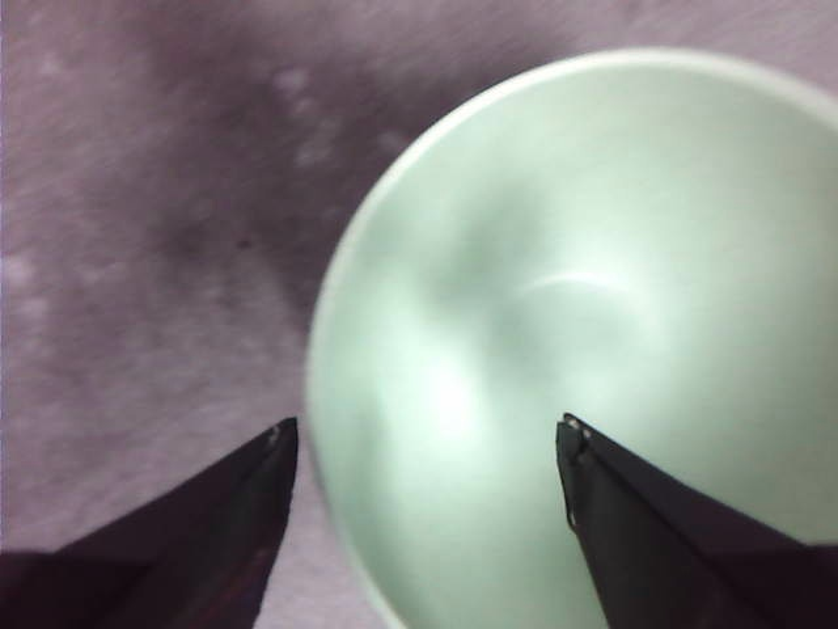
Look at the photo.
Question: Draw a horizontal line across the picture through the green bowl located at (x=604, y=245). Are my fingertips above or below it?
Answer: Below.

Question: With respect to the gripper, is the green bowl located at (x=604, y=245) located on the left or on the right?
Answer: Right.

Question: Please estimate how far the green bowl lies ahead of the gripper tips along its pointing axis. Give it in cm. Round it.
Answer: Roughly 10 cm.

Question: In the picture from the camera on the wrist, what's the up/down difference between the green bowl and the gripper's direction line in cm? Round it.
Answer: Up: 2 cm.

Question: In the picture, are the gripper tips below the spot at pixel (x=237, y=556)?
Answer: No.

